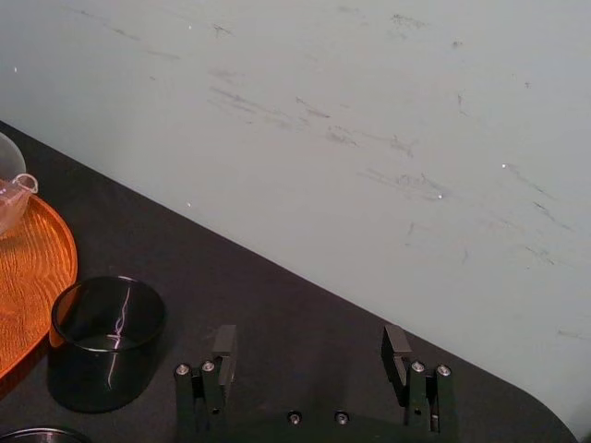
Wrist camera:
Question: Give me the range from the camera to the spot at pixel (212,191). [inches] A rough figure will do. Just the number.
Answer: 18

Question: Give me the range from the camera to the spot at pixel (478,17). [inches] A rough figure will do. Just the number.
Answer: 12

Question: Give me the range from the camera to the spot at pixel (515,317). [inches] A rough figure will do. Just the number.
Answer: 16

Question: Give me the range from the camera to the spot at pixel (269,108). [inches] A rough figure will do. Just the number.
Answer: 16

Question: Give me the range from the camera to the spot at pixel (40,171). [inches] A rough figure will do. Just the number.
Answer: 17

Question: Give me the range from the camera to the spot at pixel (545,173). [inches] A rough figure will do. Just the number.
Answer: 14

